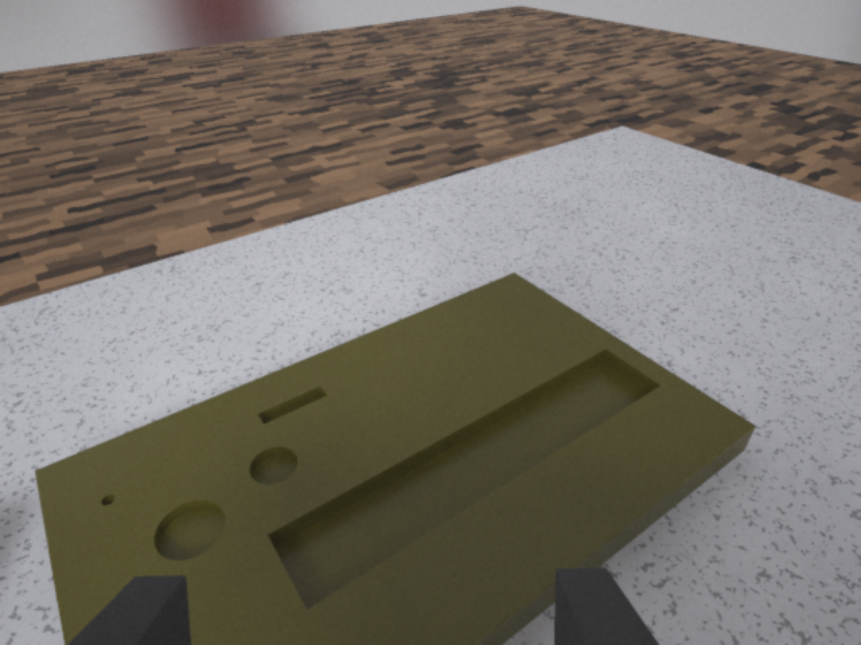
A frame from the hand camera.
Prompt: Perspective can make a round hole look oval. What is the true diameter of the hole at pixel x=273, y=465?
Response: ~1.6 centimeters

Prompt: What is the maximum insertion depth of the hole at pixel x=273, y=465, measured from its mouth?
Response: ~0.5 centimeters

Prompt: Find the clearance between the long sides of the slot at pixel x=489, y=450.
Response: ~2.8 centimeters

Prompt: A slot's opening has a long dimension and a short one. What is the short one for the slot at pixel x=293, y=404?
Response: ~0.6 centimeters

